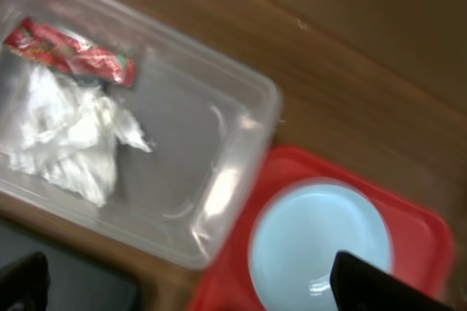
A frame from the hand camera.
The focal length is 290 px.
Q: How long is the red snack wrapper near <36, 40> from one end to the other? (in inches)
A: 5.4 in
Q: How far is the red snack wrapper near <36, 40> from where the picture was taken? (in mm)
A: 320 mm
